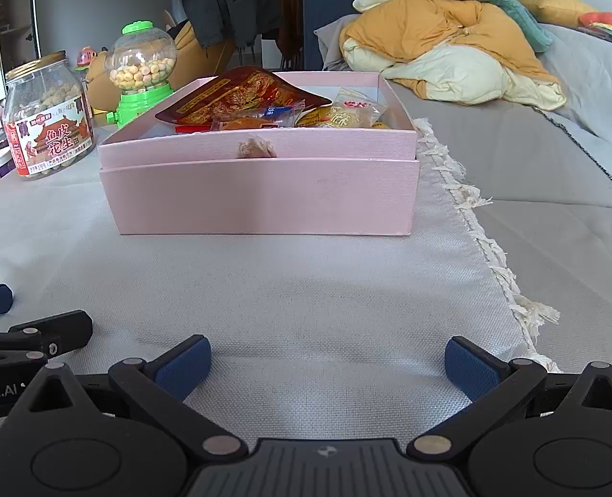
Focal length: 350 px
The nearer to the camera, of the surface at [104, 12] and the surface at [431, 38], is the surface at [431, 38].
The depth of the surface at [297, 121] is 23.8 cm.
The surface at [413, 282] is at a depth of 18.3 cm.
In this photo, of the surface at [417, 432] and the surface at [311, 27], the more distant one is the surface at [311, 27].
The surface at [413, 282] lies at a distance from the surface at [104, 12] of about 416.7 cm.
The scene depth at the surface at [499, 316] is 15.8 cm.
A string stretched from the surface at [311, 27] to the surface at [499, 316] would measure 163.4 cm.
